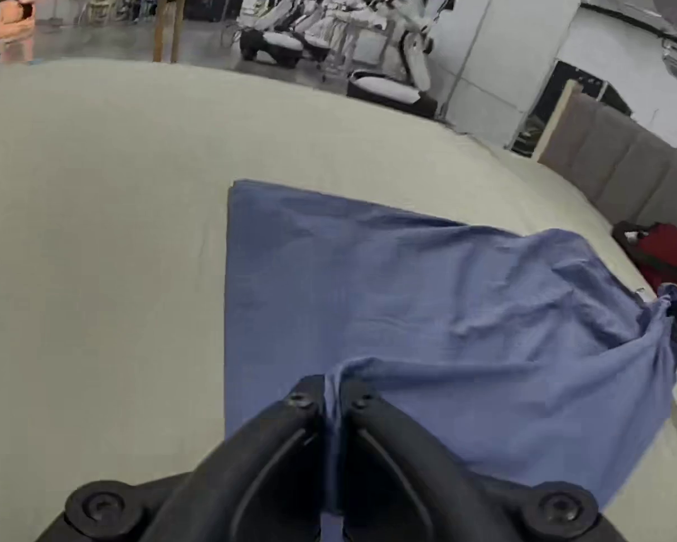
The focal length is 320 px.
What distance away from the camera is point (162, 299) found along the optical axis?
0.599 ft

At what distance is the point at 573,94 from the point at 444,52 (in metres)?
2.740

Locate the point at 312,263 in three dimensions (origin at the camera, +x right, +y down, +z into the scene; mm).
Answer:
(-18, -5, 222)

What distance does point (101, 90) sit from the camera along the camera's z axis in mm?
396

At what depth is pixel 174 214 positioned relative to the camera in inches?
9.53

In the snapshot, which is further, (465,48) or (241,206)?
(465,48)

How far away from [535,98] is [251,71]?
104.70 inches

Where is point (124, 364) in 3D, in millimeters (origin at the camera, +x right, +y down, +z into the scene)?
(-116, 54, 144)

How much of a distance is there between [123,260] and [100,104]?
374 mm

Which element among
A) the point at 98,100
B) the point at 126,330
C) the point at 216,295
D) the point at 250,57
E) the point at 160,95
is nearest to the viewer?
the point at 126,330

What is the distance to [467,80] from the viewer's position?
8.708 ft

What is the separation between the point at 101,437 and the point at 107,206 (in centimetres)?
19.4

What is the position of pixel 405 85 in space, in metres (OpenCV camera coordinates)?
(0.524, -1.414, 2.126)

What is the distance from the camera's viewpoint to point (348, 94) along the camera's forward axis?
2.229 m

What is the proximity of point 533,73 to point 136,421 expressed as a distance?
306.5 cm

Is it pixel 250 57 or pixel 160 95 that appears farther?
pixel 250 57

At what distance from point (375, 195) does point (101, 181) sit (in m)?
0.302

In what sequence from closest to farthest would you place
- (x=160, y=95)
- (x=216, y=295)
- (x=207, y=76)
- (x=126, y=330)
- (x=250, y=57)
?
(x=126, y=330) < (x=216, y=295) < (x=160, y=95) < (x=207, y=76) < (x=250, y=57)

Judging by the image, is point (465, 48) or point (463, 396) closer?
point (463, 396)

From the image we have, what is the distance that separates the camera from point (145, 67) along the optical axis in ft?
1.826

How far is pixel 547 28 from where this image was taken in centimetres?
172.6

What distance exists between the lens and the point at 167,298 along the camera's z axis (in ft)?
0.605

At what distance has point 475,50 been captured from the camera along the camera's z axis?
2.470 metres
